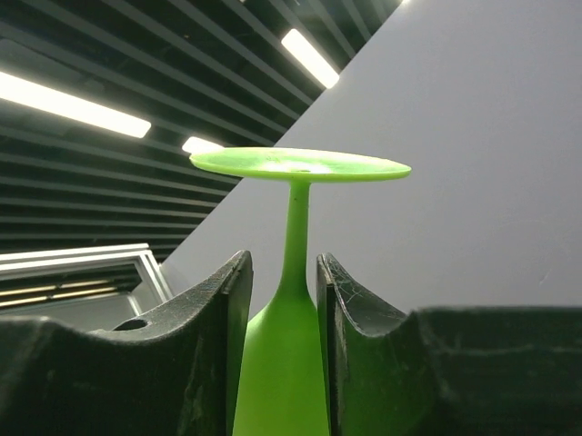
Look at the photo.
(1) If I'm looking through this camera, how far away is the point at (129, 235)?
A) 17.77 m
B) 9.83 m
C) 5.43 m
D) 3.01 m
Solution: D
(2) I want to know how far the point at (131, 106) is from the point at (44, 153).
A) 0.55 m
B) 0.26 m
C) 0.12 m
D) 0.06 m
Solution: A
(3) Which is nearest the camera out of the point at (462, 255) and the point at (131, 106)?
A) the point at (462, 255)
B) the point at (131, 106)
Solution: A
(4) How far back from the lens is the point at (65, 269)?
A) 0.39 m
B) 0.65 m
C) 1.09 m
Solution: B
